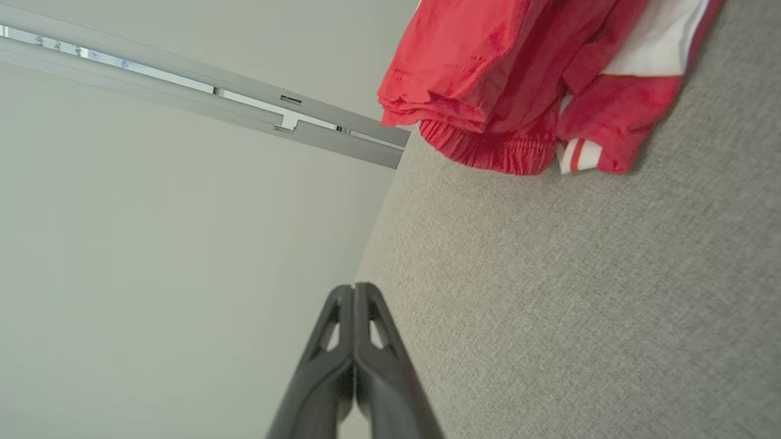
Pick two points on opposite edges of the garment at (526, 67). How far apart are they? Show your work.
Physical size ≈ 15.0 cm
Opposite edges: (389, 67), (689, 67)
Size in the image = 689 − 389 = 300 px
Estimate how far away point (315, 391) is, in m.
0.077
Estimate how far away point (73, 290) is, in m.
0.838
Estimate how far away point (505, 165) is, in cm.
20.8
